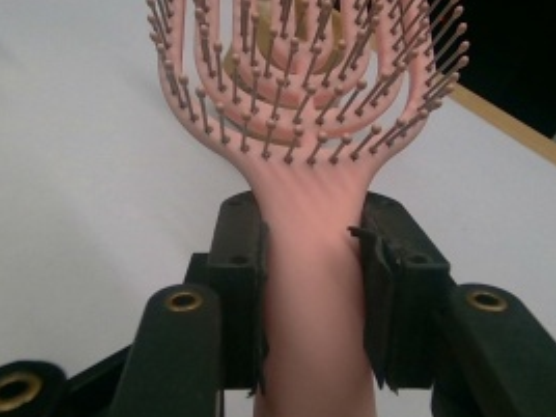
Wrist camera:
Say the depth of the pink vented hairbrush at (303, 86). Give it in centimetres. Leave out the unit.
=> 9.6
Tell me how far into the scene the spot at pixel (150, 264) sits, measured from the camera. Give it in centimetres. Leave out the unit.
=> 20.8
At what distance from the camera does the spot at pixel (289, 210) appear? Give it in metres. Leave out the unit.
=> 0.094
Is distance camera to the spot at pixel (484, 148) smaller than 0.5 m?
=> yes
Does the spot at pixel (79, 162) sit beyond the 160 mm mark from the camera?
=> yes
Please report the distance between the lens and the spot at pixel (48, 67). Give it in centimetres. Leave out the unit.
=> 30.1
